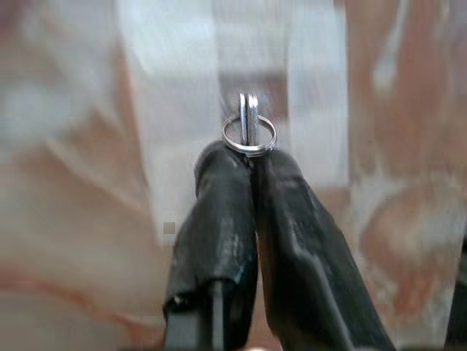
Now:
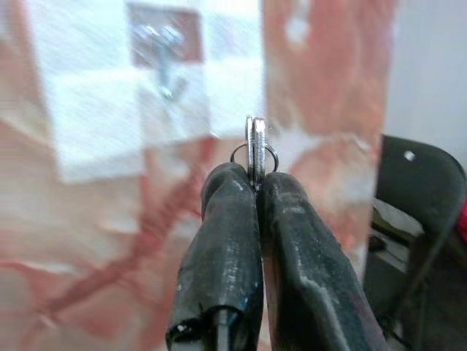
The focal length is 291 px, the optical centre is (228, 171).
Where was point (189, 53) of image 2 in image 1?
[276, 112]
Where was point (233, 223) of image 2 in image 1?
on the gripper
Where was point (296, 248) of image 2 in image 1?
on the gripper
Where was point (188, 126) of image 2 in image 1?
hidden
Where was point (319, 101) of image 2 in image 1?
[405, 143]
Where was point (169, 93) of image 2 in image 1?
hidden
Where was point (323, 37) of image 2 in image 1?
[411, 77]
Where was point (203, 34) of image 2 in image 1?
[289, 92]
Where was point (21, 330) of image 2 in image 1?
out of view
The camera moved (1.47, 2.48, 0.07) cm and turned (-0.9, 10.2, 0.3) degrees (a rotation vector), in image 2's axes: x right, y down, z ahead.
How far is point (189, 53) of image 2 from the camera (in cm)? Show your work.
In image 1: (276, 112)
Lens distortion: small
Corrected for the turn = (276, 112) rotated by (0.9, -10.2, -0.3) degrees = (224, 108)
Disparity in y = 108 - 53 = 55 px
Pixels from centre = 108 - 171 = -63 px
Depth = (focal length * move down - pixels from centre * move ahead) / disparity = (291 * 2.48 - (-63) * 0.07) / 55 = (721.68 - (-4.41)) / 55 = 726.09 / 55 = 13.2 cm
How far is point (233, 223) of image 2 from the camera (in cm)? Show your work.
In image 1: it moves with the camera, so can't triangulate
Estimated depth ≈ 6.3 cm
